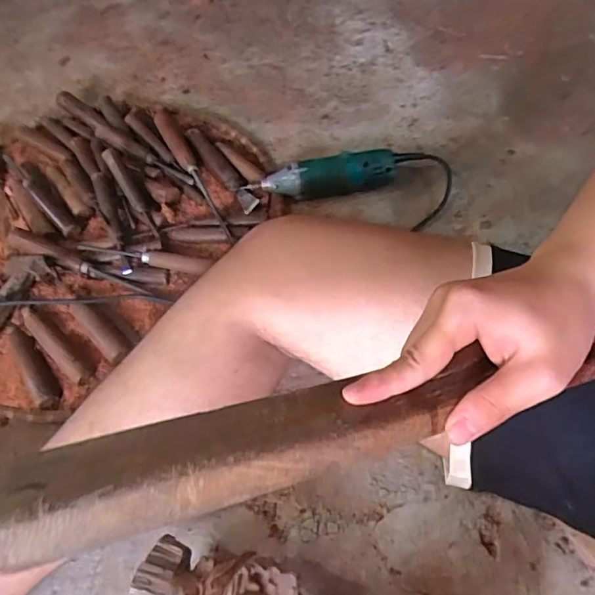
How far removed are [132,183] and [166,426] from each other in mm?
466

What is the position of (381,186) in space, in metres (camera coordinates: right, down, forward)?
(0.120, -0.157, 0.705)

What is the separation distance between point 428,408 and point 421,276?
18.2cm

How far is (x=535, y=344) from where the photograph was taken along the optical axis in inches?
10.14

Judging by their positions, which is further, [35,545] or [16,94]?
[16,94]

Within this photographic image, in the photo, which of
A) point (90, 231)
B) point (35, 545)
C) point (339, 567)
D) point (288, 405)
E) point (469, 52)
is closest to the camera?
point (35, 545)

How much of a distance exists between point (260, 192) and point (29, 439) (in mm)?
412

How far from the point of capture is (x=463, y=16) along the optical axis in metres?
0.90

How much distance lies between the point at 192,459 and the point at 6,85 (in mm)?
765

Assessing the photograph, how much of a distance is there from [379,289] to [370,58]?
56.4 centimetres

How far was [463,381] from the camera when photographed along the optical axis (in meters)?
0.28

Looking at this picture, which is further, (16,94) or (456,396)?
(16,94)

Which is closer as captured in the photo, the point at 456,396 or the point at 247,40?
the point at 456,396

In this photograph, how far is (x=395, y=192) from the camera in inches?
28.00

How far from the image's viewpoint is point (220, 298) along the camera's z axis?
46.0 centimetres

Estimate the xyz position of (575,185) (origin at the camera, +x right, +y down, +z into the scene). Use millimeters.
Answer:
(388, -156, 695)

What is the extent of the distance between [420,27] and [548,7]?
0.25m

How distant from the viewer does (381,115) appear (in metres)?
0.78

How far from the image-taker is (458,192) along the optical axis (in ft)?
2.33

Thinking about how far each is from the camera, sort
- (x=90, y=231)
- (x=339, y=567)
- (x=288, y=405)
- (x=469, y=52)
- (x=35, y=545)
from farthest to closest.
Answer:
(x=469, y=52), (x=90, y=231), (x=339, y=567), (x=288, y=405), (x=35, y=545)

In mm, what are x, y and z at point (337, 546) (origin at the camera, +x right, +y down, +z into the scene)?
(39, 248, 494)

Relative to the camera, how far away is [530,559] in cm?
48.1

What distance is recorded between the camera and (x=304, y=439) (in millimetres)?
251
